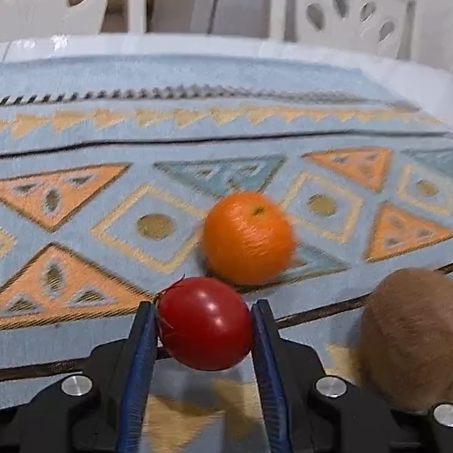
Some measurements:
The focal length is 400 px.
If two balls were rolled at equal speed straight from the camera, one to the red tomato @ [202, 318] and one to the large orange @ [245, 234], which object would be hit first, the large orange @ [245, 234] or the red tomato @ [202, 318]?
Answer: The red tomato
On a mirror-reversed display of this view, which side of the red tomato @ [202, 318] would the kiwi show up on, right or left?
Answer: Left
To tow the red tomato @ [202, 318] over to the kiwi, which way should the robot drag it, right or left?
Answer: Right
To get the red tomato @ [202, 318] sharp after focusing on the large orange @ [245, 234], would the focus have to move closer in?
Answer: Yes
